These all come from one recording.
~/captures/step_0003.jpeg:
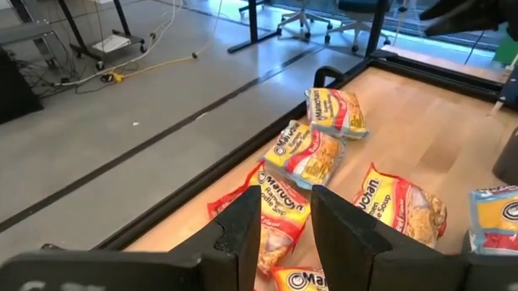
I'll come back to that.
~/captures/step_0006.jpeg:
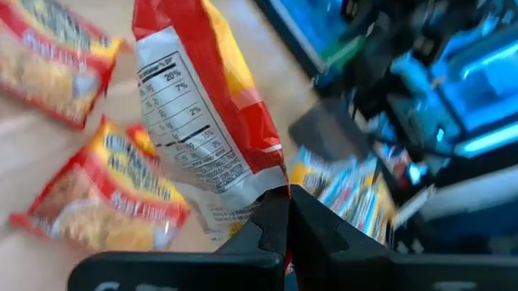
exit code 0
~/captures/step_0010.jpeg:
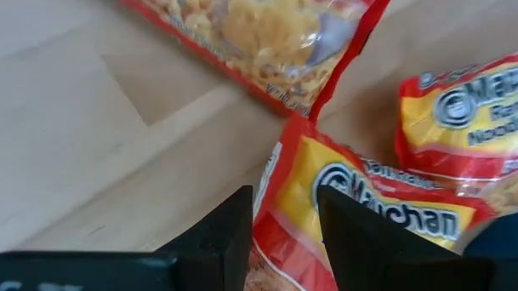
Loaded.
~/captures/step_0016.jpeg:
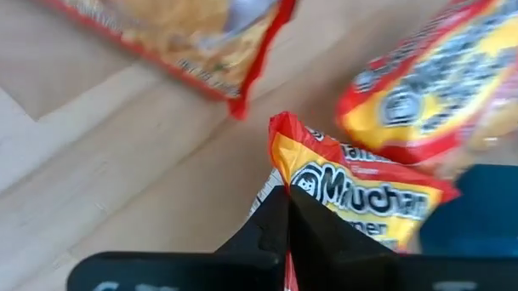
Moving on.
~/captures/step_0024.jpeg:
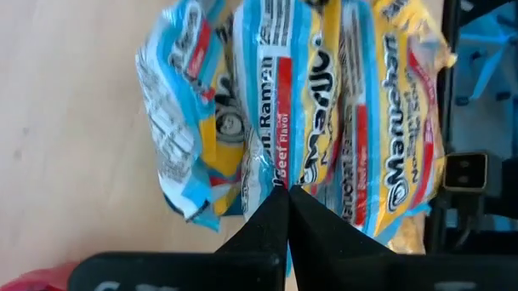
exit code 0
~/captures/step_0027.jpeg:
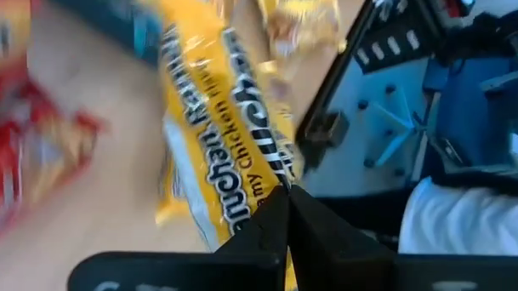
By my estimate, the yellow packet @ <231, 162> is 0.11 meters from the camera.
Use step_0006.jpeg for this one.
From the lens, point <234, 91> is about 0.09 meters away.
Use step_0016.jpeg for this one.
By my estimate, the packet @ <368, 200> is 0.13 meters from the camera.
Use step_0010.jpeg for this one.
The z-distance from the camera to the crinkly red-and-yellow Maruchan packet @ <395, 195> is 0.14 meters.
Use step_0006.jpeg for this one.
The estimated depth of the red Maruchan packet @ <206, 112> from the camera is 0.10 meters.
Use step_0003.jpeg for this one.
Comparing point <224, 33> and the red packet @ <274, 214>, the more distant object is point <224, 33>.
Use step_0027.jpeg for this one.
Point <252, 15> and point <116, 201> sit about 0.27 meters from each other.
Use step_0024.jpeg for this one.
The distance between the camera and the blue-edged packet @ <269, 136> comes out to 0.11 meters.
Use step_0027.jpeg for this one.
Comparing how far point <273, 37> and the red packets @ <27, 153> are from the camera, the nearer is the red packets @ <27, 153>.
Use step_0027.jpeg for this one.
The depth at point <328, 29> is 0.37 meters.
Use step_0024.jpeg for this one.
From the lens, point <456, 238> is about 0.31 meters away.
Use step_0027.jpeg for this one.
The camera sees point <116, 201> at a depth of 0.25 meters.
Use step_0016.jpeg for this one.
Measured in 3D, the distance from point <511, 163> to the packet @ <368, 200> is 0.34 meters.
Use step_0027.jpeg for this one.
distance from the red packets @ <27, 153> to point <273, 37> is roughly 0.27 meters
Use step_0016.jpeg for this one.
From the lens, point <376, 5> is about 0.18 meters away.
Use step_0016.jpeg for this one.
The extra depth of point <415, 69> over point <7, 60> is 0.04 meters.
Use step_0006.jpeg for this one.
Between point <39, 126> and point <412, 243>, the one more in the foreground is point <39, 126>.
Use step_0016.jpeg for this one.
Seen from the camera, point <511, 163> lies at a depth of 0.34 meters.
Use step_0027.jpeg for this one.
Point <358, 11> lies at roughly 0.50 meters from the camera.
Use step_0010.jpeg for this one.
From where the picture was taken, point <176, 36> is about 0.11 meters away.
